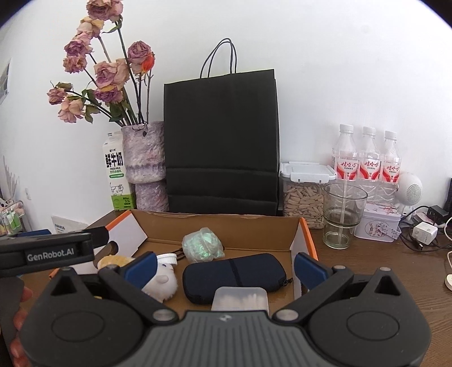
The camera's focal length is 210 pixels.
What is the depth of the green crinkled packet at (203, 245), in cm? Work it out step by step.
Physical span ≈ 6.1 cm
Endpoints: (183, 252), (219, 240)
Apparent span = √((219 − 183)² + (252 − 240)²) = 38 px
Distance from the camera = focal length × physical span ÷ apparent span = 210 × 6.1 ÷ 38 = 33.7 cm
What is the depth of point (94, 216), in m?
0.793
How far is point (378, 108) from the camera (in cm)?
37.5
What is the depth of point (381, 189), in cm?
40.2
